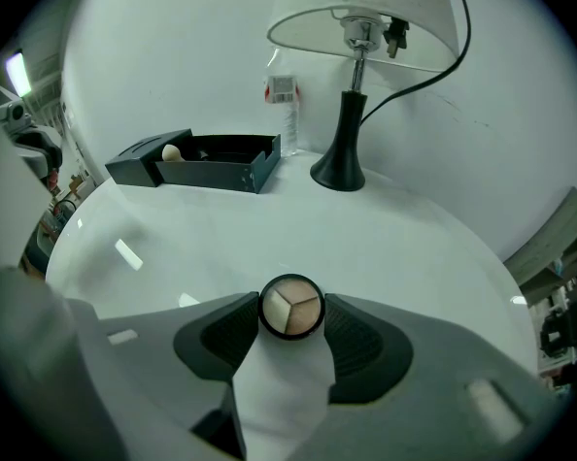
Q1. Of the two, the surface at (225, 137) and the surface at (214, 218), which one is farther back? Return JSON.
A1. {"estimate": "surface at (225, 137)"}

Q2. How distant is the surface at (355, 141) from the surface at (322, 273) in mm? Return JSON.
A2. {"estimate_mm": 186}

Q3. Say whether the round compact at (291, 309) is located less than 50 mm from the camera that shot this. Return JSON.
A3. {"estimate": false}

